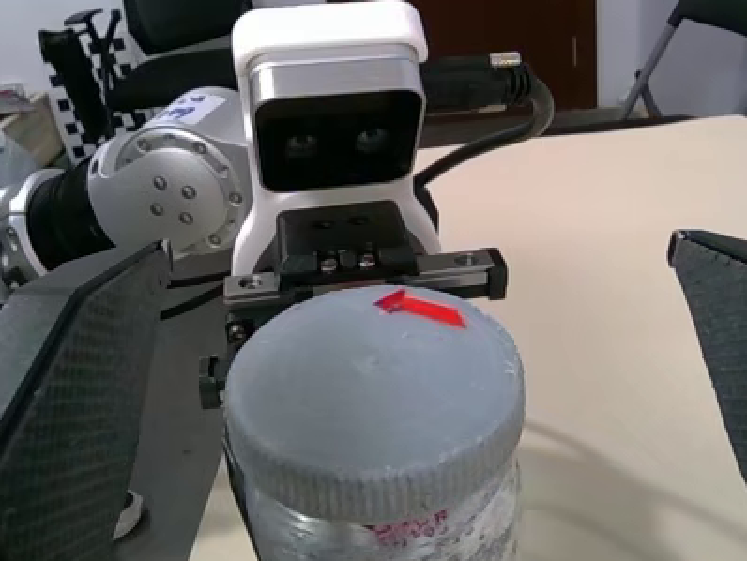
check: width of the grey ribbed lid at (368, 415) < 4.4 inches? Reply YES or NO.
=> YES
